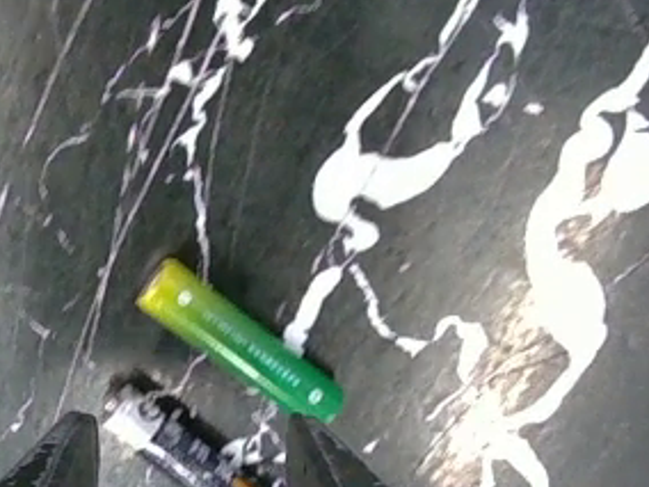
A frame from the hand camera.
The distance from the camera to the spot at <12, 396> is 0.170 m.
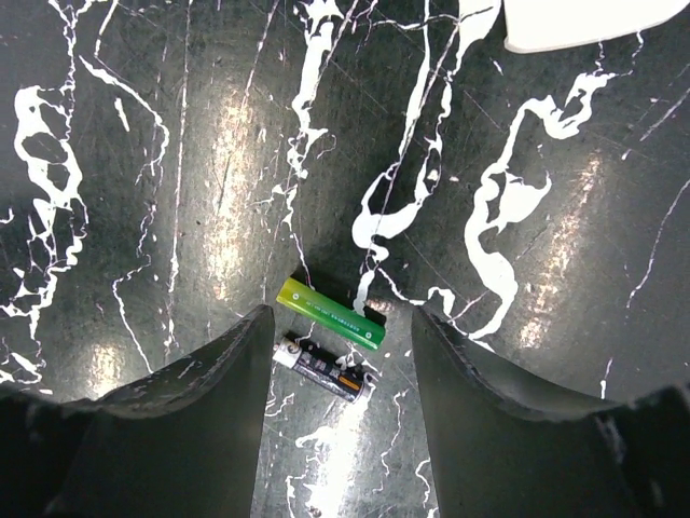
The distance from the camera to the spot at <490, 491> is 0.071 m.
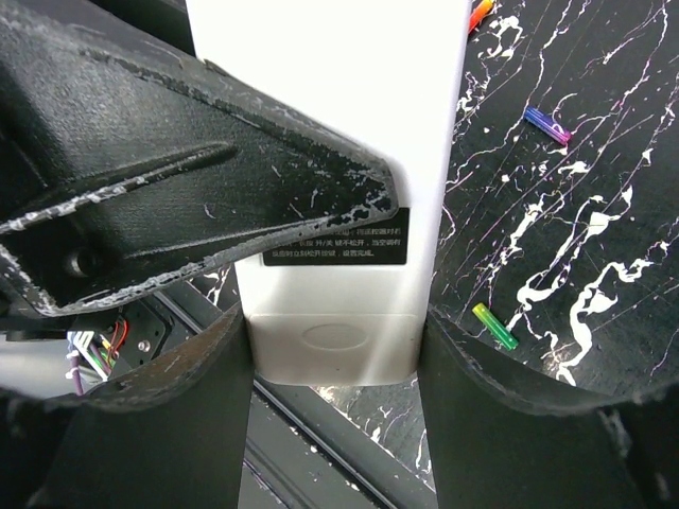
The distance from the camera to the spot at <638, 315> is 0.302 m.
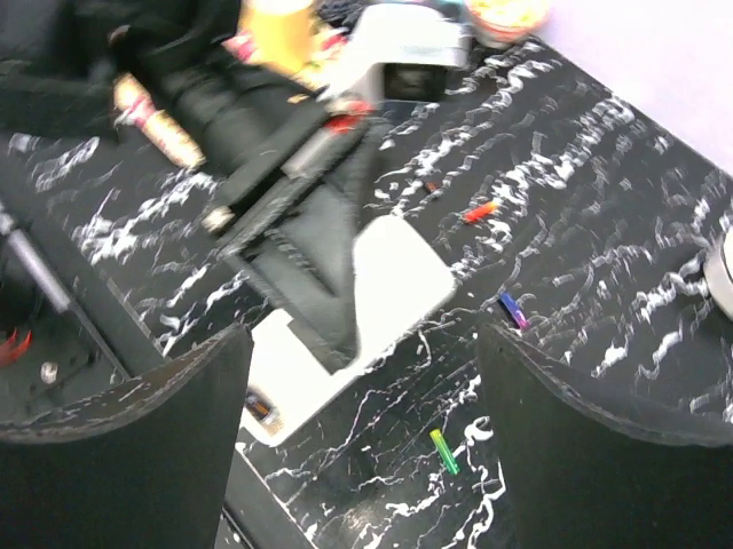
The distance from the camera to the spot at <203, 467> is 0.105 m.
